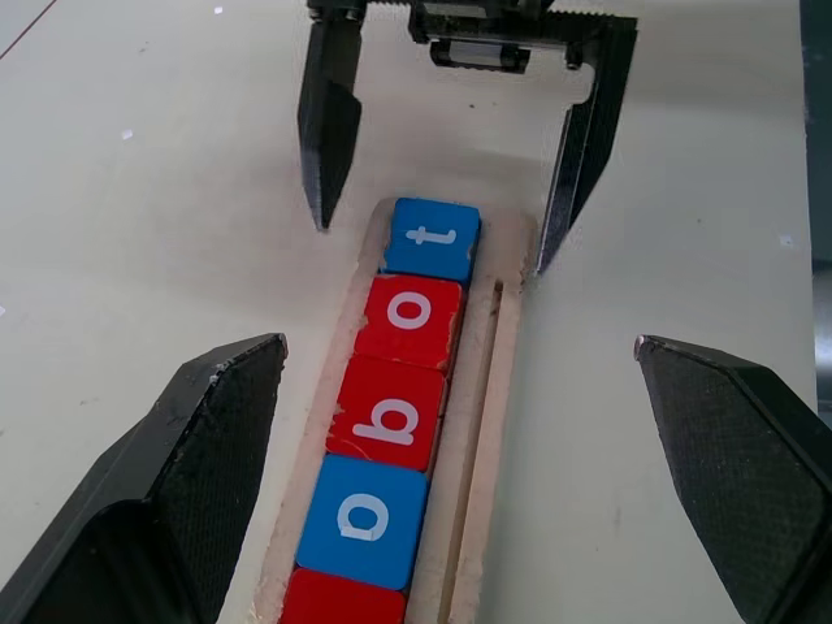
<question>Would a ruler show the red letter block @ (411, 312) as wider than 20mm?</question>
<answer>Yep</answer>
